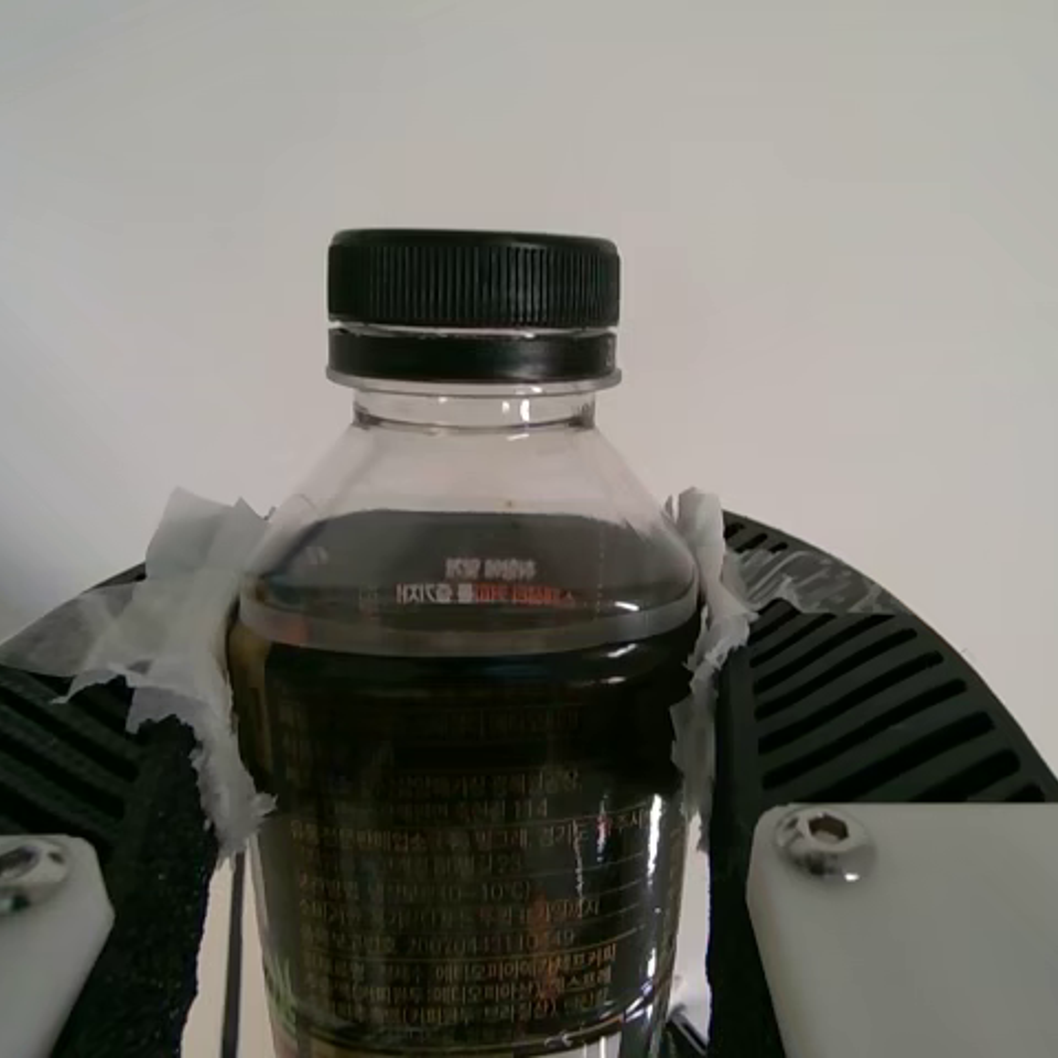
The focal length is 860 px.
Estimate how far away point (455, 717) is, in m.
0.090
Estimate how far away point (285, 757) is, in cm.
9.5
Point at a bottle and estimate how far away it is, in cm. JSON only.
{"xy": [466, 629], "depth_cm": 9.1}
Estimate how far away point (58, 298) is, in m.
0.394
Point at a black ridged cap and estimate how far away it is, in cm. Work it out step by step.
Location: (494, 285)
Edges: (471, 379), (475, 232)
Size in the image = sqrt((475 - 471)^2 + (379 - 232)^2) = 147 px
Real size ≈ 1.6 cm
Depth = focal length * real size / size in the image = 860 * 1.6 / 147 = 9.4 cm
